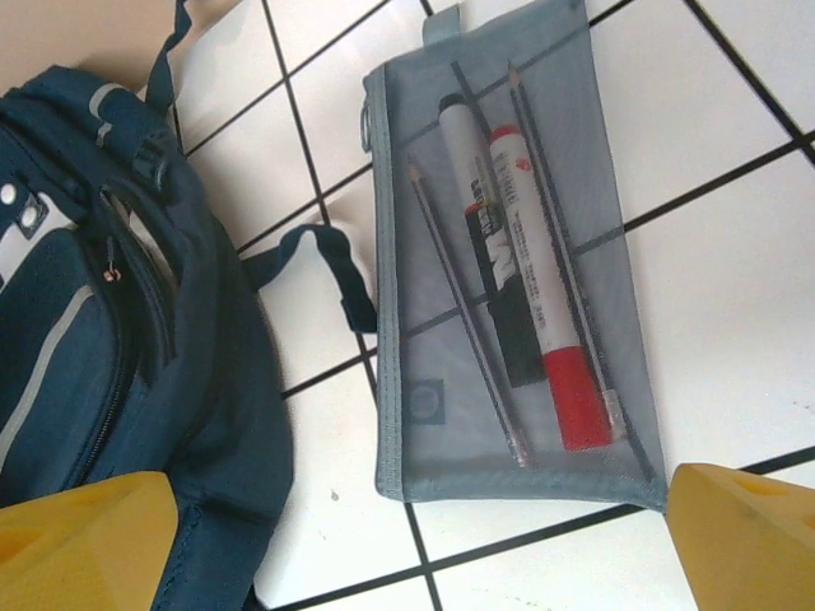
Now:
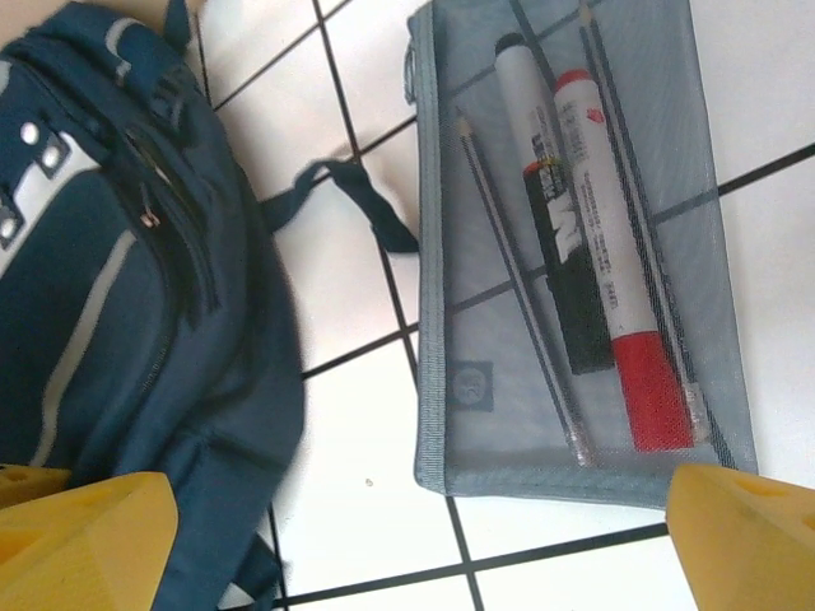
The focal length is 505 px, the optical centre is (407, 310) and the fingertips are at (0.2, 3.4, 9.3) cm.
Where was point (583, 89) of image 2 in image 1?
[513, 142]
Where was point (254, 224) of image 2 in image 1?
[229, 274]
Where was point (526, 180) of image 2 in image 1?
[468, 219]
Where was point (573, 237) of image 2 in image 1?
[508, 267]
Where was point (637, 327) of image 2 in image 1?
[563, 343]
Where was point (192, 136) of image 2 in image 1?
[174, 194]
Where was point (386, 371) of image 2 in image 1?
[349, 391]
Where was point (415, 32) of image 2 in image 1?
[370, 90]
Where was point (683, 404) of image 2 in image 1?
[603, 408]
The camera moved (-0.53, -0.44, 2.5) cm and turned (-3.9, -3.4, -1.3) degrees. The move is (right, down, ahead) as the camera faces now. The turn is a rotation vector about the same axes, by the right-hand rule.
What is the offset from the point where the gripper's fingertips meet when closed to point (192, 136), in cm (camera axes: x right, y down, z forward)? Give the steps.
Match in image 1: (174, 194)
Lens distortion: too large to triangulate
Depth ≈ 27.7 cm
Right of the camera ≈ -11.9 cm
Down from the camera ≈ -9.7 cm
From the fingertips = (right, down, depth) - fingertips = (-11.9, -9.7, 27.7) - (0.2, 3.4, 9.3) = (-12.1, -13.1, 18.4) cm
Between the fingers? no
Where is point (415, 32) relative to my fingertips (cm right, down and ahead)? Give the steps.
Match in image 1: (370, 90)
Lens distortion: small, but the parallax is too slight for a reliable depth
Depth ≈ 24.4 cm
Right of the camera ≈ 0.4 cm
Down from the camera ≈ -13.6 cm
From the fingertips = (right, down, depth) - fingertips = (0.4, -13.6, 24.4) - (0.2, 3.4, 9.3) = (0.2, -17.0, 15.1) cm
Between the fingers? no
